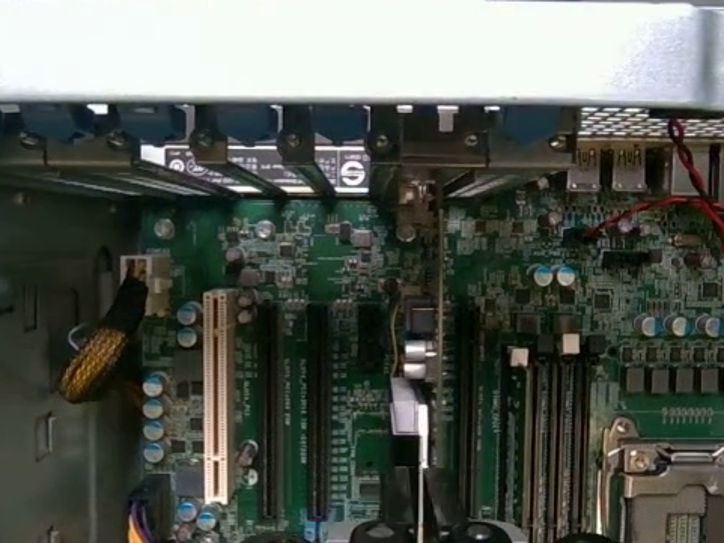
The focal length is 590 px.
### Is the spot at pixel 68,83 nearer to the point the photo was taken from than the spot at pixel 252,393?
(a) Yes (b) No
(a) Yes

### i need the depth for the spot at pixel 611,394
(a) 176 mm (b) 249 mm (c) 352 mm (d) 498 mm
(b) 249 mm

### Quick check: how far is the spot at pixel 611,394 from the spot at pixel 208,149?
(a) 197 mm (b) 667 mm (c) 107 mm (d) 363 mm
(a) 197 mm

